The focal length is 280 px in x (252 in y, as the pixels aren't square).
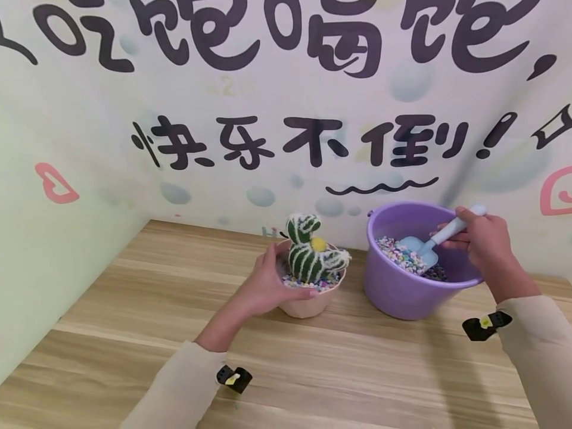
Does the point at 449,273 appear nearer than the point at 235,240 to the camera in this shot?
Yes

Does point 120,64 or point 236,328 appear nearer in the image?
point 236,328

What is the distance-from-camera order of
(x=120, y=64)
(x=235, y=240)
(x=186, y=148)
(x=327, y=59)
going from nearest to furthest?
(x=327, y=59)
(x=120, y=64)
(x=186, y=148)
(x=235, y=240)

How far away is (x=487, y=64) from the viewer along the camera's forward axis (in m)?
0.33

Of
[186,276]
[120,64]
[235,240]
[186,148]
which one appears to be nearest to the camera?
[120,64]

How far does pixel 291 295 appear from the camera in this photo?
41.4cm

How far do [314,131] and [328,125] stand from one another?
0.03m

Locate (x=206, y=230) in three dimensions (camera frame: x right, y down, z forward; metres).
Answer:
(-0.191, 0.043, 0.707)

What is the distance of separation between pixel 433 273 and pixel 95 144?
687 mm

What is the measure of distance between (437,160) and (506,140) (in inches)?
4.01

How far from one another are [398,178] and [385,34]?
0.24 meters

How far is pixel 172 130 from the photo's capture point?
1.582 ft

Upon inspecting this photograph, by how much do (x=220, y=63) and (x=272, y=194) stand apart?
26.7 centimetres

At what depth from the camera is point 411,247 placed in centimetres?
46.8

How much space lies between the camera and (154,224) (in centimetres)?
72.8

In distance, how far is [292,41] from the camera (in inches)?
14.43

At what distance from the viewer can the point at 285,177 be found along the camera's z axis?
0.54m

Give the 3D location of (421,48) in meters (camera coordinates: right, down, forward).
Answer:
(0.166, -0.225, 0.336)

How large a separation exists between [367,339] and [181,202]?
48.9 centimetres

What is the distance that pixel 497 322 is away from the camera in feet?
1.11

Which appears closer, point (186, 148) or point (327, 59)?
point (327, 59)

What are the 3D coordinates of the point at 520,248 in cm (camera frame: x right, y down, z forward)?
(49.3, 7.9, 55.9)

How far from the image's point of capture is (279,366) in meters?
0.47
